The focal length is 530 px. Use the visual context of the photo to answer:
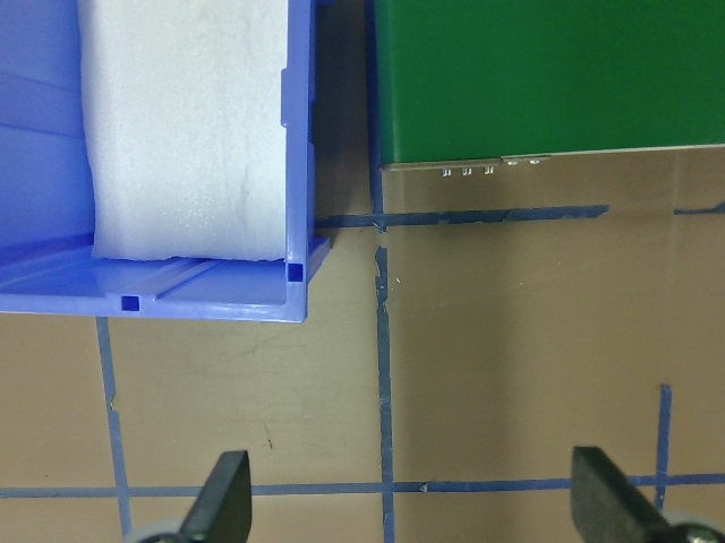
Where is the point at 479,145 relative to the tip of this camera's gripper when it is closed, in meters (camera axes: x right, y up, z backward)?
(0.062, 0.142, -0.184)

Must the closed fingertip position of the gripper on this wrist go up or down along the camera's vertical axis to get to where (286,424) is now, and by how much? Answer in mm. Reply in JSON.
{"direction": "down", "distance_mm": 75}

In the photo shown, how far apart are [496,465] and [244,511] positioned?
0.370 meters

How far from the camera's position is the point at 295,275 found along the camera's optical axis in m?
0.296

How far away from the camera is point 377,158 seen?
0.419 m

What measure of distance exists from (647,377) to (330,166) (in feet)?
1.049

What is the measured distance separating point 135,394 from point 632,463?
44.0 centimetres

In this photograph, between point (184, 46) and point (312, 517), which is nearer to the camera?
point (184, 46)

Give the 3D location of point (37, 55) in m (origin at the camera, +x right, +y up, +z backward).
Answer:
(-0.217, 0.144, -0.346)

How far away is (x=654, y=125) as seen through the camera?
0.339 meters

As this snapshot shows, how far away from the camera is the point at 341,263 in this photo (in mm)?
435

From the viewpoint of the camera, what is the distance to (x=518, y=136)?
342 mm

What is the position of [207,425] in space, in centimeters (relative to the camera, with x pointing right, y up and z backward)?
(-13.9, -13.5, -46.3)

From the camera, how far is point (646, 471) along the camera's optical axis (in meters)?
0.460

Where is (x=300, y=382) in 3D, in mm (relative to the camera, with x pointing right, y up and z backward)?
(-56, -95, -454)

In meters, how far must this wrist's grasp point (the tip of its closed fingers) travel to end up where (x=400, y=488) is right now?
0.337

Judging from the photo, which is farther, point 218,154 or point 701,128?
point 218,154

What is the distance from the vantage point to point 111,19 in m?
0.378

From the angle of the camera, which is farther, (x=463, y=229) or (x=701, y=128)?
(x=463, y=229)

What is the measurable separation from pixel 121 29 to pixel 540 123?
0.303 meters

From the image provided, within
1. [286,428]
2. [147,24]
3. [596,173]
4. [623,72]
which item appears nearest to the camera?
[623,72]

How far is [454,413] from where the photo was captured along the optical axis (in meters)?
0.455

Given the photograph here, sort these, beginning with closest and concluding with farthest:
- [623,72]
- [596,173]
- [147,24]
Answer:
[623,72], [147,24], [596,173]

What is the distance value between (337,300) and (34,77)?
0.264 m

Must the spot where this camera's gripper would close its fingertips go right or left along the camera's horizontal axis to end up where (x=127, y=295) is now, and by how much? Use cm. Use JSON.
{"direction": "left", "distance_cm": 14.8}

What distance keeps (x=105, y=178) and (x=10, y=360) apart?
0.647ft

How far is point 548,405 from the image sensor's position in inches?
17.79
